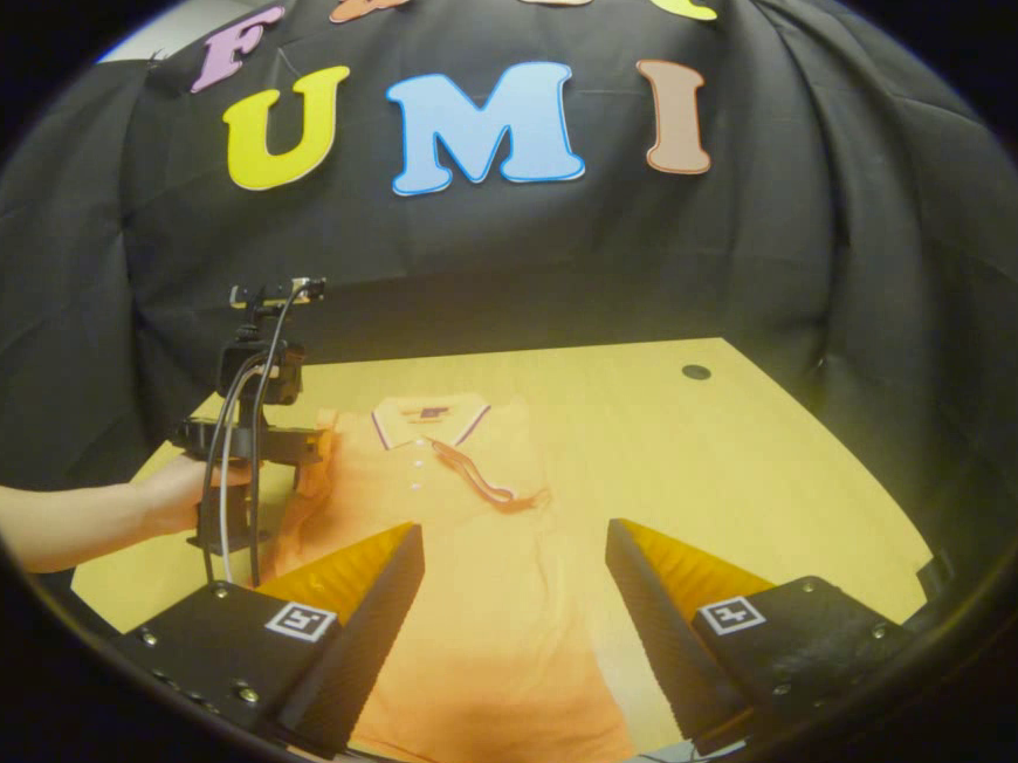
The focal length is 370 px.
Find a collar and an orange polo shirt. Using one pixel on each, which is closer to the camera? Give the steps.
Collar: at (440, 418), depth ≈ 52.4 cm
Orange polo shirt: at (513, 634), depth ≈ 23.4 cm
Compare the depths: 23.4 < 52.4
Closer to the camera: orange polo shirt
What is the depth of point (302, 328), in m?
0.689
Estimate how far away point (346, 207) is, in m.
0.613
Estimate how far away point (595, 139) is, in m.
0.590
